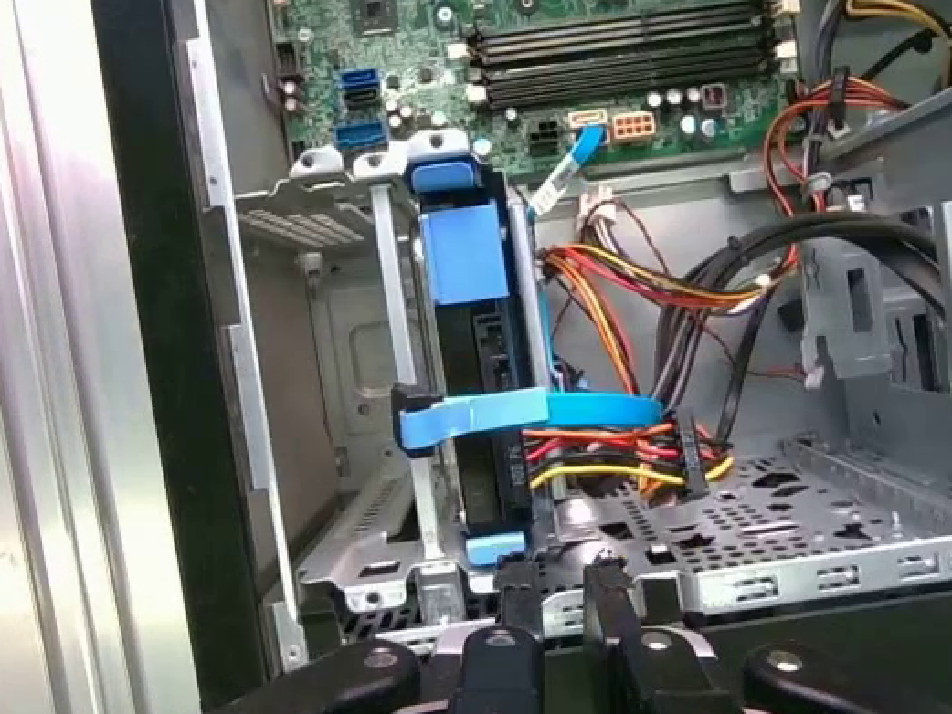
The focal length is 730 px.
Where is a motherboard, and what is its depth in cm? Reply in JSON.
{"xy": [519, 15], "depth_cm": 34.6}
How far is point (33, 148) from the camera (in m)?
0.362
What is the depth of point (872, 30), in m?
0.357
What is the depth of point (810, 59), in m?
0.350
